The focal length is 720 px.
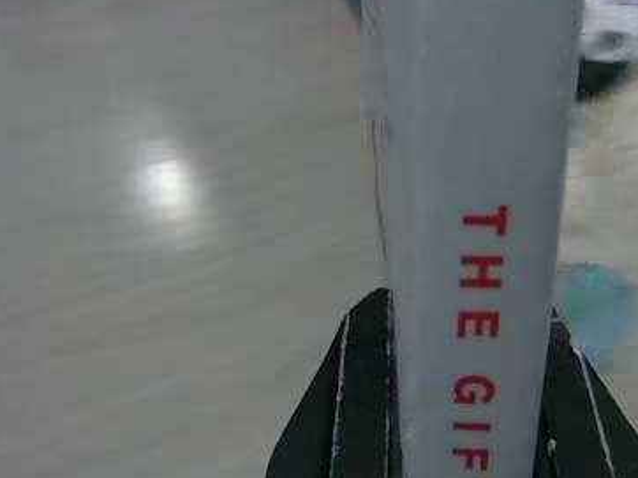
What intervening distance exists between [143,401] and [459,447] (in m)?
0.904

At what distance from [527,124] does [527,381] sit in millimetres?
23

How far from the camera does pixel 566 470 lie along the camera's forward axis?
0.220 ft

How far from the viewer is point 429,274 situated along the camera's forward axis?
0.200ft

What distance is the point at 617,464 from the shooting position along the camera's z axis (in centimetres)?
6.8

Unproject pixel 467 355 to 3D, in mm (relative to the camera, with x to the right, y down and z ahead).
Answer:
(13, 10, 63)

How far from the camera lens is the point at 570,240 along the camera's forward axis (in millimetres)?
588

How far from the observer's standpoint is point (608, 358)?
1.794 feet

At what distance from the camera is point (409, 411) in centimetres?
6.6

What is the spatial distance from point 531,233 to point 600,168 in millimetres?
550

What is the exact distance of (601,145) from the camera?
1.861 feet

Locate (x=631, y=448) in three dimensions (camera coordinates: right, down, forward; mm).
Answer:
(31, 21, 70)

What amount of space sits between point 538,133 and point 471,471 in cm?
3.2

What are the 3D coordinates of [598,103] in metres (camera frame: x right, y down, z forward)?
(0.228, -0.110, 0.574)

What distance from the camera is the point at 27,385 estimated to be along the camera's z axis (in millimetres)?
959

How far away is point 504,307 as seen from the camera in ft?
0.200
